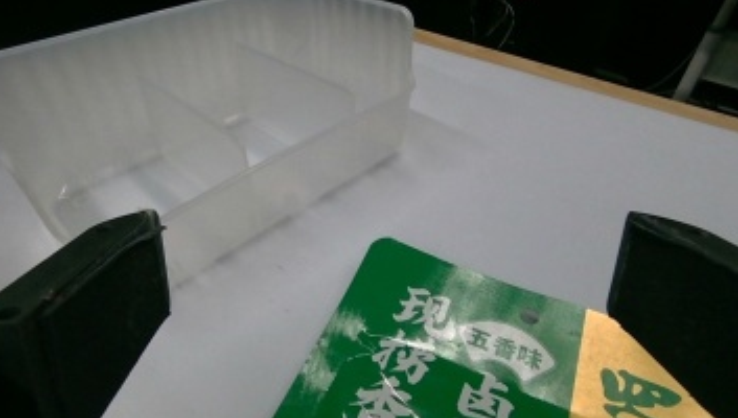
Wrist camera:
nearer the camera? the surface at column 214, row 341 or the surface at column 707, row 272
The surface at column 707, row 272, I think.
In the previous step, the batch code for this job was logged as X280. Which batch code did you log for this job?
X280
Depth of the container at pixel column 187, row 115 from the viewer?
The camera is 10.1 inches from the container at pixel column 187, row 115.
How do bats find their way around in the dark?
Many bats use echolocation, making calls and listening for the echoes.
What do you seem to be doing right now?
I seem to be reaching for a green packet, perhaps to pick it up.
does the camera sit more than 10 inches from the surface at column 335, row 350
no
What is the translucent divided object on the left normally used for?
Storing and sorting items
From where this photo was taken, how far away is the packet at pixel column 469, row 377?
7.3 inches, roughly.
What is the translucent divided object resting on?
It is resting on a white tabletop.
